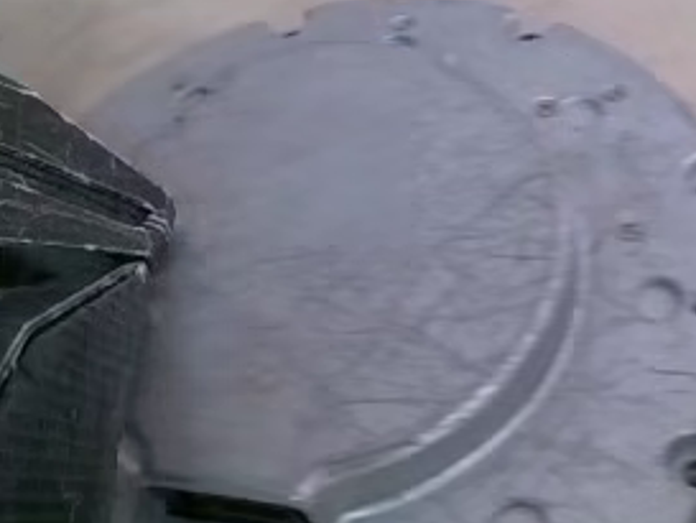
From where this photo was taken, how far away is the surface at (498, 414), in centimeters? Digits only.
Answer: 9.6
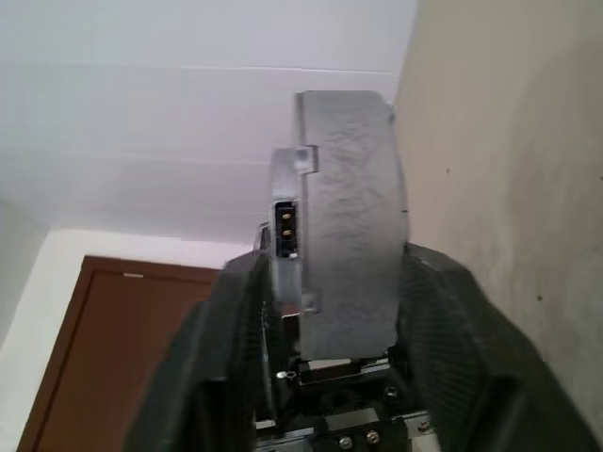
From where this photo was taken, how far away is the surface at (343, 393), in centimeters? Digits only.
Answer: 15.0
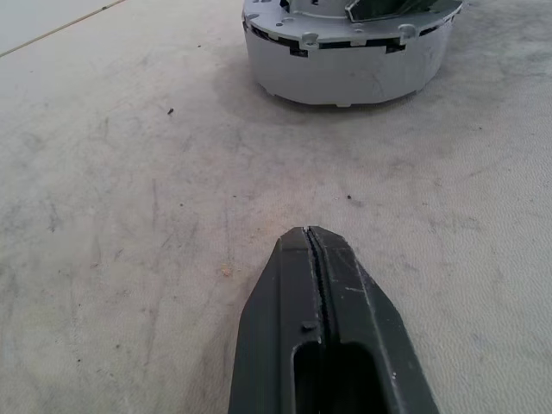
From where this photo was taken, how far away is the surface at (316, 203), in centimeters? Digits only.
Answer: 10.5
